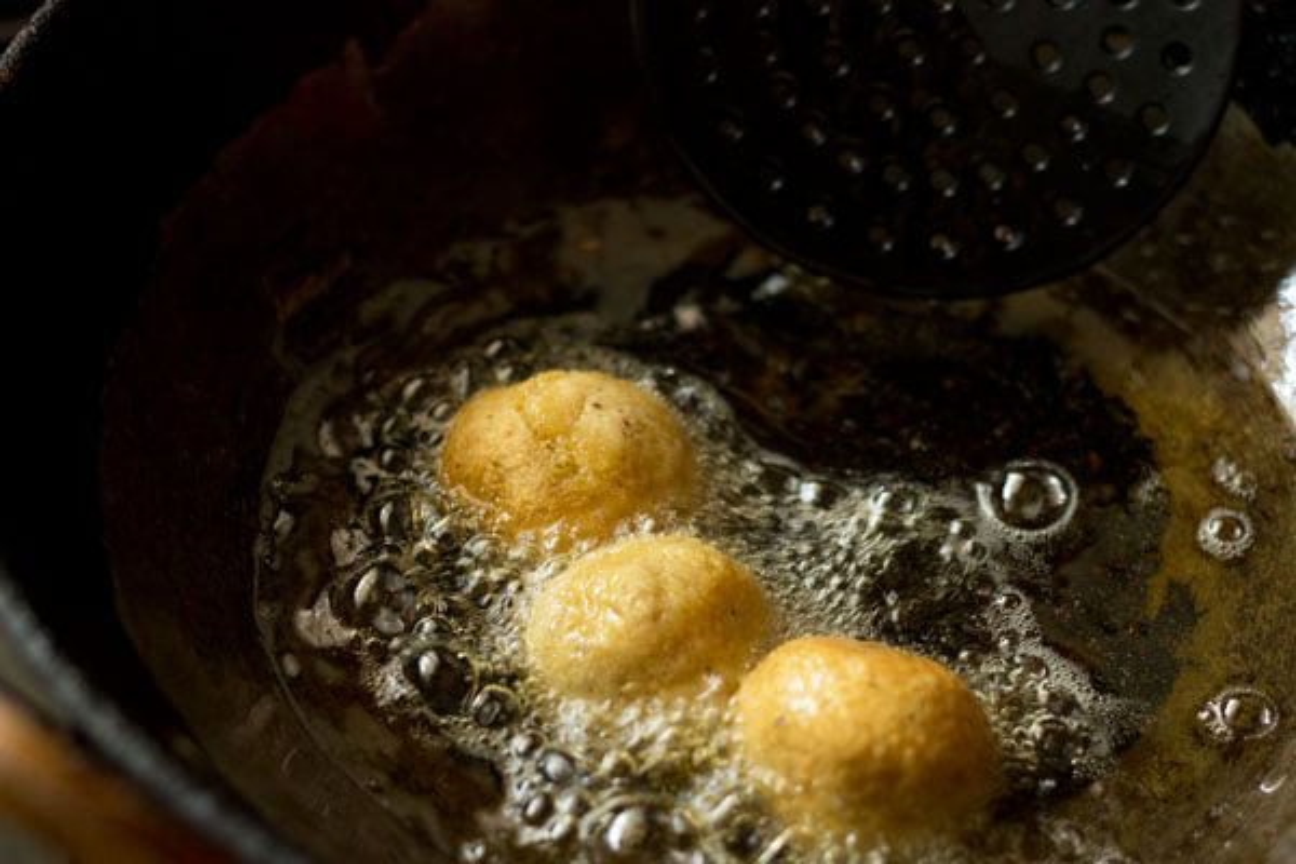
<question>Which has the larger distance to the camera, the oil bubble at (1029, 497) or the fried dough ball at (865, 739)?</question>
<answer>The oil bubble</answer>
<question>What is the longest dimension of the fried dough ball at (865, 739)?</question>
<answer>4.6 centimeters</answer>
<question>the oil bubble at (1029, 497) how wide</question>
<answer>2.0 centimeters</answer>
